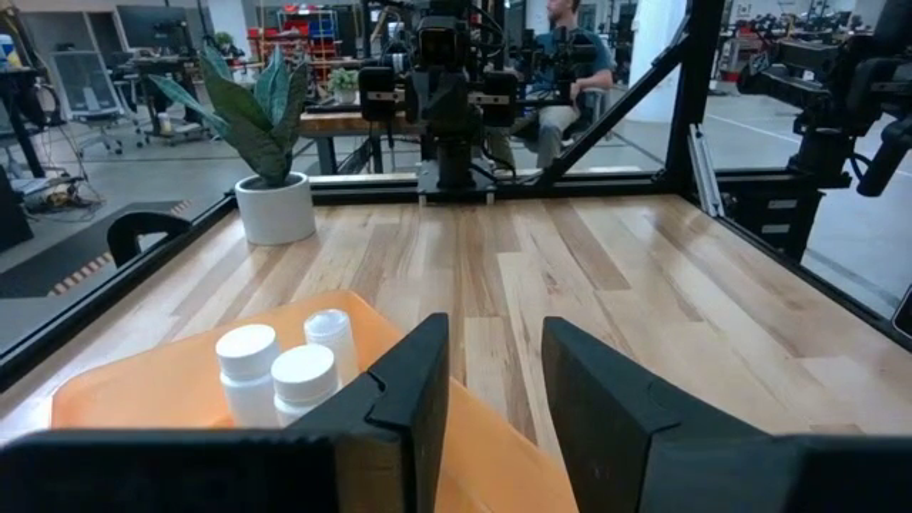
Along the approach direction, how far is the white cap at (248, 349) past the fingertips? 14 cm ahead.
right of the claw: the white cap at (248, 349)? no
